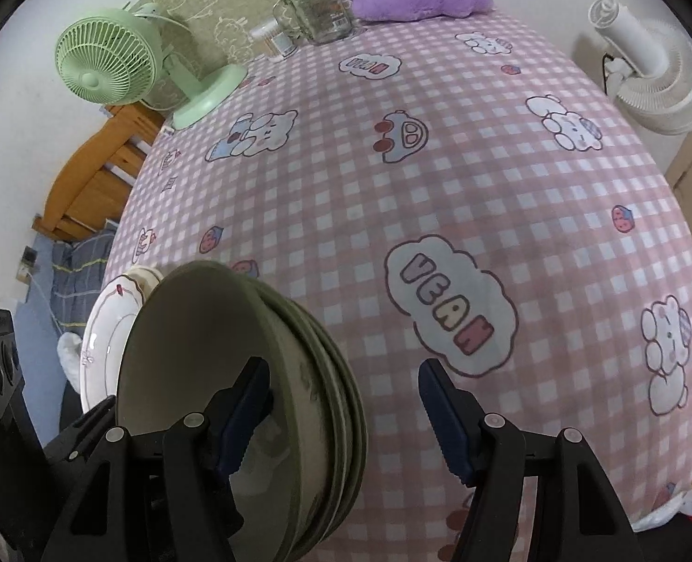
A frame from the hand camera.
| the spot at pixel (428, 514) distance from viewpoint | 4.7 in |
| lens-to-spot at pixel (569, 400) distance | 4.6 in |
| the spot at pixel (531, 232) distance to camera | 6.2 in |
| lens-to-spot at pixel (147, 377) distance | 4.8 in |
